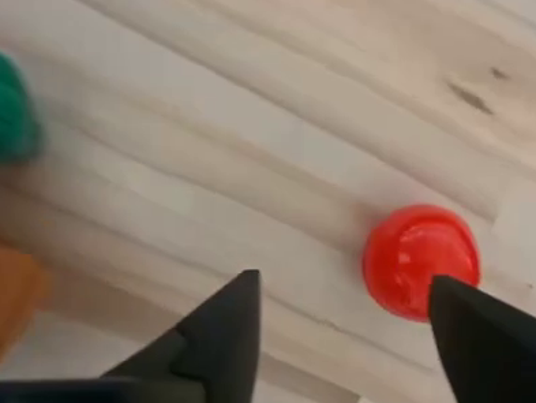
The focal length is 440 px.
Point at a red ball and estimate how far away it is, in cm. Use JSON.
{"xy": [419, 242], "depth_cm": 19.8}
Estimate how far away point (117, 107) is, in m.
0.219
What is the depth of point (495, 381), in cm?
7.9
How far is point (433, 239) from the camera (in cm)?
19.8
